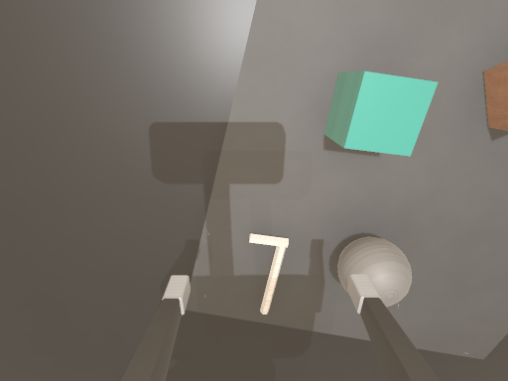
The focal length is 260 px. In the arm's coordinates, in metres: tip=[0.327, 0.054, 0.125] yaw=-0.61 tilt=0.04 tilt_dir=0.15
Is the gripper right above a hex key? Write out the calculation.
Hex key: pixel (275, 266)
Going straight down, the gripper lands at: (260, 213)
Gap right in the image ≈ 0.012 m
Gap up in the image ≈ -0.047 m
Image right, in the arm's axes = (cos(yaw), sin(yaw)) = (cos(-0.61), sin(-0.61)) = (0.820, -0.573)
Image up, in the arm's axes = (-sin(yaw), cos(yaw)) = (0.573, 0.820)
Move = gap right · image right + gap up · image up = 0.012 · (0.820, -0.573) + (-0.047) · (0.573, 0.820) = (-0.017, -0.045) m
Target = tip + move = (0.327, 0.054) + (-0.017, -0.045) = (0.310, 0.009) m
Distance to move = √((-0.017)² + (-0.045)²) = 0.048 m
Lined up (within 0.02 m)? 0.048 ≥ 0.02, so no
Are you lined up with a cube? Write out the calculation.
Cube: pixel (378, 111)
Going straight down, the gripper lands at: (260, 213)
Gap right in the image ≈ 0.061 m
Gap up in the image ≈ 0.085 m
Image right, in the arm's axes = (cos(yaw), sin(yaw)) = (cos(-0.61), sin(-0.61)) = (0.820, -0.573)
Image up, in the arm's axes = (-sin(yaw), cos(yaw)) = (0.573, 0.820)
Move = gap right · image right + gap up · image up = 0.061 · (0.820, -0.573) + 0.085 · (0.573, 0.820) = (0.099, 0.035) m
Target = tip + move = (0.327, 0.054) + (0.099, 0.035) = (0.426, 0.089) m
Distance to move = √(0.099² + 0.035²) = 0.105 m
Lined up (within 0.02 m)? 0.105 ≥ 0.02, so no
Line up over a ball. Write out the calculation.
Ball: pixel (378, 267)
Going straight down, the gripper lands at: (260, 213)
Gap right in the image ≈ 0.081 m
Gap up in the image ≈ -0.019 m
Image right, in the arm's axes = (cos(yaw), sin(yaw)) = (cos(-0.61), sin(-0.61)) = (0.820, -0.573)
Image up, in the arm's axes = (-sin(yaw), cos(yaw)) = (0.573, 0.820)
Move = gap right · image right + gap up · image up = 0.081 · (0.820, -0.573) + (-0.019) · (0.573, 0.820) = (0.056, -0.062) m
Target = tip + move = (0.327, 0.054) + (0.056, -0.062) = (0.383, -0.008) m
Distance to move = √(0.056² + (-0.062)²) = 0.084 m
Lined up before the move (within 0.02 m)? 0.084 ≥ 0.02, so no
